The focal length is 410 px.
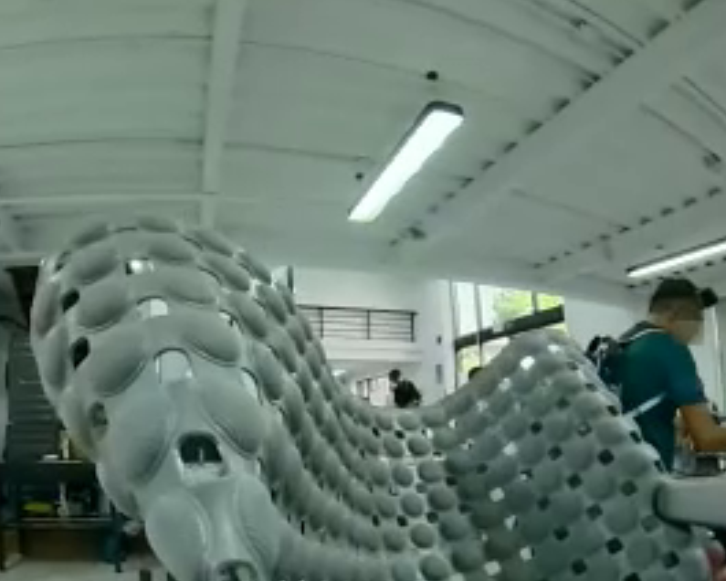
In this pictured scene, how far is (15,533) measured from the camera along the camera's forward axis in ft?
7.033

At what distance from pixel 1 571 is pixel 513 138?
186.02 inches

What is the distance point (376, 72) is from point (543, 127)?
110.0cm

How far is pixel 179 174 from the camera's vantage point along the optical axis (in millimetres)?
2780

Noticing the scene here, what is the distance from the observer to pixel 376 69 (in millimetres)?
2196

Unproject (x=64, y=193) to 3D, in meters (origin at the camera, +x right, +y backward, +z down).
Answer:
(-2.125, -2.656, -0.865)

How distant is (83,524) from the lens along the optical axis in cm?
232.7

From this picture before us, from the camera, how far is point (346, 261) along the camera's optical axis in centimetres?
415.3

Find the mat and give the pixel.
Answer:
(313, 467)

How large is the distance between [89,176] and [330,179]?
1709 millimetres

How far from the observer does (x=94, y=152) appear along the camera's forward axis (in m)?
2.351

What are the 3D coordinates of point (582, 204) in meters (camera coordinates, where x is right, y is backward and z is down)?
(1.873, -3.660, -0.796)

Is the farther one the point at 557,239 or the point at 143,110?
the point at 557,239

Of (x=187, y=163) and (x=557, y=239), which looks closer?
(x=187, y=163)

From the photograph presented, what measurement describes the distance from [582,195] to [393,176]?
6.197ft

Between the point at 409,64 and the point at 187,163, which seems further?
the point at 187,163

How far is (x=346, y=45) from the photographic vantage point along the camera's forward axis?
2.015 m

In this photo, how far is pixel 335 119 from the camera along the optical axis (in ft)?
8.323
